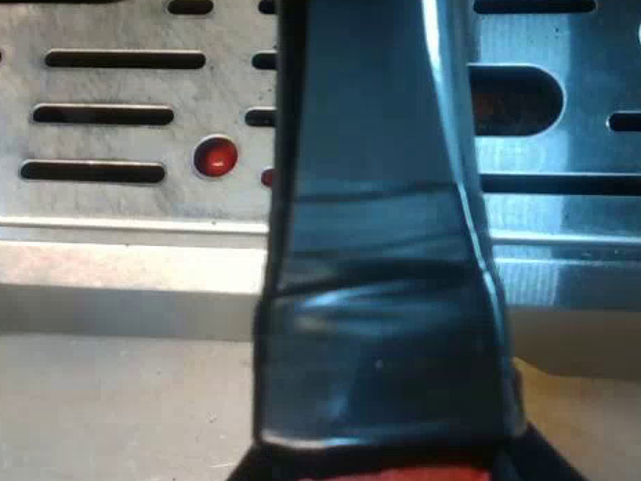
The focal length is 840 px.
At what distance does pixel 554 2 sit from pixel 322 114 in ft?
0.45

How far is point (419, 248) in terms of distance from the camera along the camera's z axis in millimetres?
84

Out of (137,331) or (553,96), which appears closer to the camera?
(553,96)

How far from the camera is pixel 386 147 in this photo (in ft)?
0.29

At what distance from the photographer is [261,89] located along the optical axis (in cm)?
21.2

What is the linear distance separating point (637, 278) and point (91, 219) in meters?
0.13

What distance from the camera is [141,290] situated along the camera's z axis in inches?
8.12

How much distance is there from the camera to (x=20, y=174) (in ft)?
0.71

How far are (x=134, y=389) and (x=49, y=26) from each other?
0.338ft

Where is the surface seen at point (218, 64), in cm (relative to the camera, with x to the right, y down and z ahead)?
(-2.5, -4.4, 21.6)

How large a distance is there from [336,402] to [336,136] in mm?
28

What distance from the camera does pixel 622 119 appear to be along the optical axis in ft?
0.63

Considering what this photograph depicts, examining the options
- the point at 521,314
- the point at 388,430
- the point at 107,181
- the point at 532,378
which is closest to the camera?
the point at 388,430

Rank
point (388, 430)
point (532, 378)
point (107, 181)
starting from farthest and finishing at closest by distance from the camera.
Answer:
point (532, 378) → point (107, 181) → point (388, 430)

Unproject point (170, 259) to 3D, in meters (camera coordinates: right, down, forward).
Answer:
(-0.035, 0.004, 0.203)

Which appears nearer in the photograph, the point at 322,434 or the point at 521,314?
the point at 322,434

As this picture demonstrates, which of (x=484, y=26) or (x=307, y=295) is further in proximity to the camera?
(x=484, y=26)

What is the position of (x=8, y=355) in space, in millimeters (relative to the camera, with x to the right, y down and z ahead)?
(-93, 35, 261)

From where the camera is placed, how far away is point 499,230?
189mm

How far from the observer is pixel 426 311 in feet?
0.27

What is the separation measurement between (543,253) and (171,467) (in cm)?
12.4

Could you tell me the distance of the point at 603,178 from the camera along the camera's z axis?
0.19m

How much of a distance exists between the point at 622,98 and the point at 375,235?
131mm
